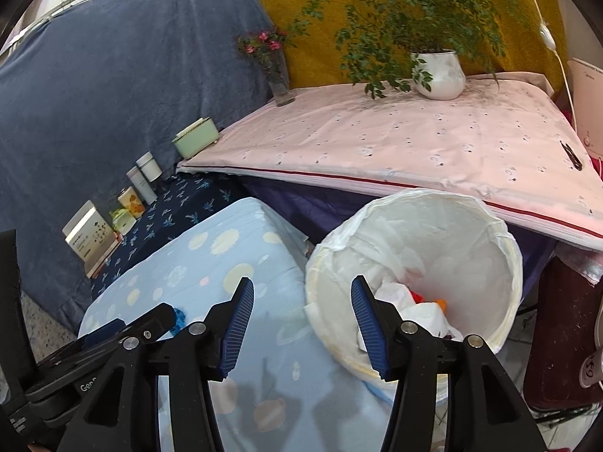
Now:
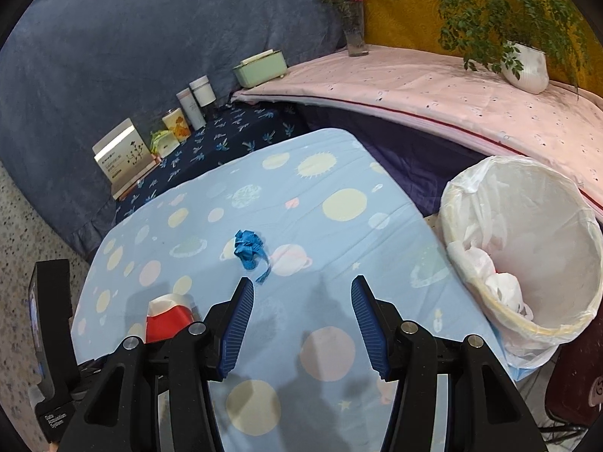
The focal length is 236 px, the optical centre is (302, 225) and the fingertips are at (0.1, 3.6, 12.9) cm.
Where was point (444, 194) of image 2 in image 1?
[311, 257]
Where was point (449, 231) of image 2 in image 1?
[307, 295]
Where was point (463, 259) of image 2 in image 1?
[313, 320]
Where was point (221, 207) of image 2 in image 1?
[161, 287]
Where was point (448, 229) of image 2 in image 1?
[306, 293]
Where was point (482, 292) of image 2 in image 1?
[331, 348]
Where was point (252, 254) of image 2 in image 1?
[177, 326]
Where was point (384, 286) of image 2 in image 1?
[257, 345]
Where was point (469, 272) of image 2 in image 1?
[316, 331]
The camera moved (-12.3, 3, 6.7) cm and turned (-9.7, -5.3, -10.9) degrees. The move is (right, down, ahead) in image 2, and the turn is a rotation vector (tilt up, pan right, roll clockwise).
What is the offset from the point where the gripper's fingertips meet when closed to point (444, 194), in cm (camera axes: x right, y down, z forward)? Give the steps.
Match in image 1: (311, 257)
Lens distortion: too large to triangulate
Depth ≈ 22.5 cm
Right of the camera ≈ 15.8 cm
Down from the camera ≈ -3.4 cm
From the fingertips = (right, down, depth) − fingertips = (15.8, -3.4, 22.5) − (0.1, 3.6, 12.9) = (15.7, -7.0, 9.6) cm
Would the fingertips close on that exact spot? no
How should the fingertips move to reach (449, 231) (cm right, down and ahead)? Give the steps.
Match in image 1: (307, 295)
Lens distortion: too large to triangulate
Depth ≈ 19.4 cm
Right of the camera ≈ 14.2 cm
Down from the camera ≈ 0.6 cm
From the fingertips = (right, down, depth) − fingertips = (14.2, 0.6, 19.4) − (0.1, 3.6, 12.9) = (14.1, -3.0, 6.5) cm
Would the fingertips close on that exact spot? no
